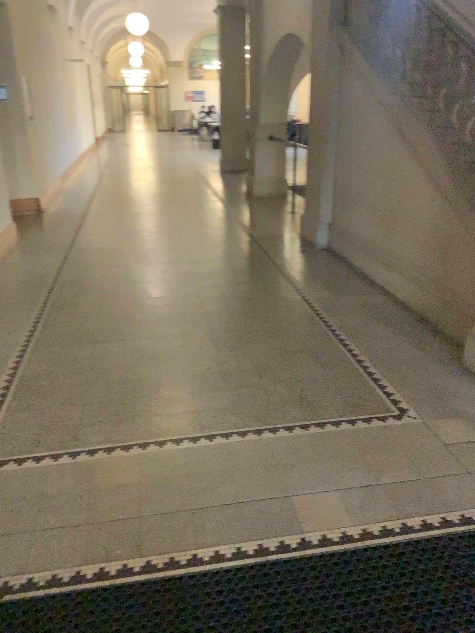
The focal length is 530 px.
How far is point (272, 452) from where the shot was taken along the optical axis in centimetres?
243

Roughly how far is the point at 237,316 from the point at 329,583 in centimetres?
236

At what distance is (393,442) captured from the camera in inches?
98.0

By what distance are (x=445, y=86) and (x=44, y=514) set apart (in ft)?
11.5

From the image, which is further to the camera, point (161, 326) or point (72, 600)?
point (161, 326)

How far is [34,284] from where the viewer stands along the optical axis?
4695 millimetres

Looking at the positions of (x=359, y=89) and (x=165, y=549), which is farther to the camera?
(x=359, y=89)

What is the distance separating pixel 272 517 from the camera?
81.1 inches

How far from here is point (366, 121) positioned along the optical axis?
459cm

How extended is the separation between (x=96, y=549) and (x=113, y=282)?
120 inches

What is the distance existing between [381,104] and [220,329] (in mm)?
2285

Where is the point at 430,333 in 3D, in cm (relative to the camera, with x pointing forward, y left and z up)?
(363, -134, -17)

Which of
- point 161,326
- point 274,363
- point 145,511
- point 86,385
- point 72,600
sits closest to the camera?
point 72,600

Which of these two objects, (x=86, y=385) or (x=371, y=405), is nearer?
(x=371, y=405)

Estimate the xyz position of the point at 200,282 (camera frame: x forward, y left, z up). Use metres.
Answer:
(4.70, 0.32, 0.25)

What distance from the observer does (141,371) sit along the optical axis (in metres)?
3.17

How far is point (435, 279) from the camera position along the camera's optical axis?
3646 millimetres

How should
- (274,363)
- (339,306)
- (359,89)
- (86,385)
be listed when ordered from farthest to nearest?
(359,89)
(339,306)
(274,363)
(86,385)

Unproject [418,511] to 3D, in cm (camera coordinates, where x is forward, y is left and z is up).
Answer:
(207, -71, -79)

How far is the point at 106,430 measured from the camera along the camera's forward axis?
2609mm

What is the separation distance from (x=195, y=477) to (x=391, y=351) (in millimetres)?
1672

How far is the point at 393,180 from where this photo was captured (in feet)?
13.6

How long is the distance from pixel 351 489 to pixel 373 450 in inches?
12.0
